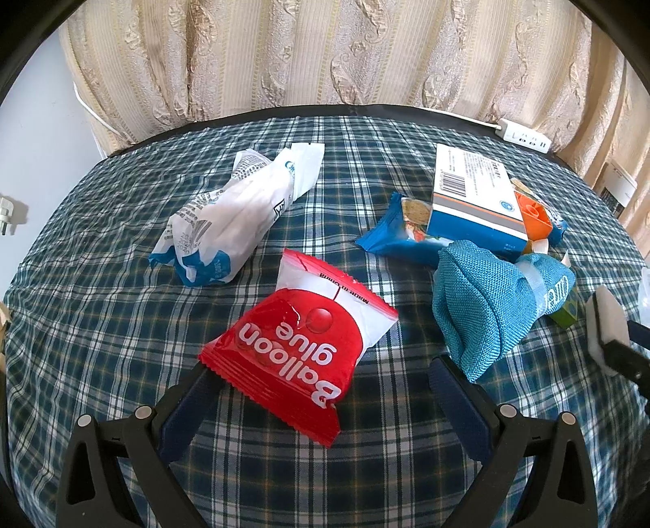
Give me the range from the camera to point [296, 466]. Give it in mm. I'd say 87 mm.
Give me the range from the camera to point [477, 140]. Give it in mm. I'd say 321 mm.
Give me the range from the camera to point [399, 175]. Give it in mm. I'd say 217 mm.
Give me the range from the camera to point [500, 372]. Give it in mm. I'd say 107 mm.
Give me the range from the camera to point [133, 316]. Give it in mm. I'd say 129 mm.
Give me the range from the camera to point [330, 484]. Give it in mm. I'd say 82 mm.
